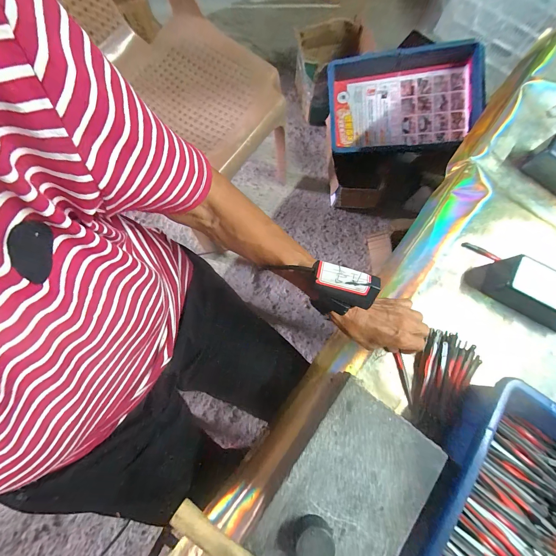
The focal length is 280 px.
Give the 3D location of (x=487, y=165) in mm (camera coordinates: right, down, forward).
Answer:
(345, -185, 462)

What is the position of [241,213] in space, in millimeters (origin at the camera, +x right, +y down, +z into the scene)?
(-38, -67, 291)

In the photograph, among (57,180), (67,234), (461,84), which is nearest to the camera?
(57,180)

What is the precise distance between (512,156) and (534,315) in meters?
0.277

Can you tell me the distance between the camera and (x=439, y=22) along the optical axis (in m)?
1.076

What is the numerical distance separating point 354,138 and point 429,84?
10.23 inches

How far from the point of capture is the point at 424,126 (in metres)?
0.840

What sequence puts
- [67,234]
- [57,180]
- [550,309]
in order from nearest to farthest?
1. [57,180]
2. [67,234]
3. [550,309]

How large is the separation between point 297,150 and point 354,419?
0.962 meters

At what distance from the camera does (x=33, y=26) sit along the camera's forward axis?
0.402 ft

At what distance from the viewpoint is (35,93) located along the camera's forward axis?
0.426 feet

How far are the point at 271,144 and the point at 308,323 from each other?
66.8cm

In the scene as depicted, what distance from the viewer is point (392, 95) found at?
33.85 inches

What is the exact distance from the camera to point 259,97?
0.607m

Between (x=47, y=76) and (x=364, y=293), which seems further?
(x=364, y=293)

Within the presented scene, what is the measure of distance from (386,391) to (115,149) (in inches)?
15.37

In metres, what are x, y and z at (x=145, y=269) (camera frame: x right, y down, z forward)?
(-0.122, -0.008, 0.258)

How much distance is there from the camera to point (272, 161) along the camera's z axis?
1.031m

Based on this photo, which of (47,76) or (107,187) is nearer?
(47,76)

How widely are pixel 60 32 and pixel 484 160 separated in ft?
1.836

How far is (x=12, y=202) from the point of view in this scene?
156 mm

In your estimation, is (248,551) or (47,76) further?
(248,551)

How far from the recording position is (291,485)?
295mm
